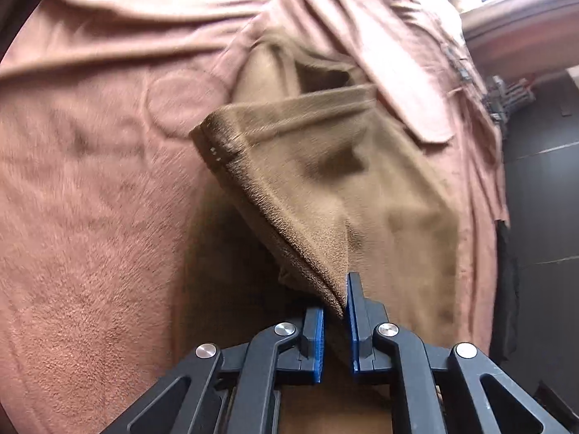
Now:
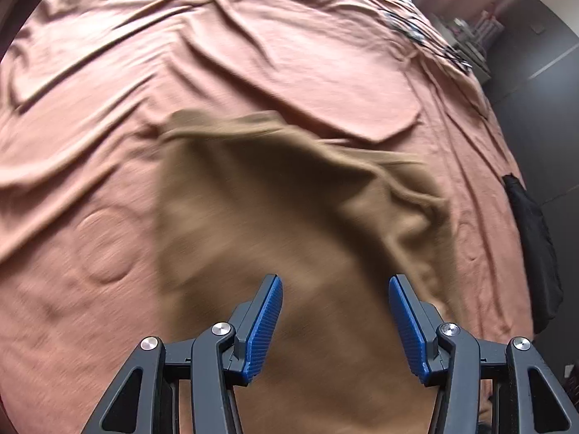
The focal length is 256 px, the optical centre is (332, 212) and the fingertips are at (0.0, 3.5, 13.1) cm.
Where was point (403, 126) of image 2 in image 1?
[440, 140]
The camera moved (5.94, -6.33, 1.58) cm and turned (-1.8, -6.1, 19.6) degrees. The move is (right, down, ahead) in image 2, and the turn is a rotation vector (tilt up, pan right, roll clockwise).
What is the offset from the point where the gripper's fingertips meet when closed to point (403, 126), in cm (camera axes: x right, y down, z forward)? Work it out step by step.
In image 1: (440, 140)
Lens distortion: too large to triangulate
Depth ≈ 32.0 cm
Right of the camera ≈ 9.5 cm
Down from the camera ≈ -11.6 cm
Offset = (right, down, depth) − fingertips = (9.5, -11.6, 32.0) − (0.0, 3.5, 13.1) = (9.5, -15.1, 18.9) cm
Is that point where the fingertips would close? no
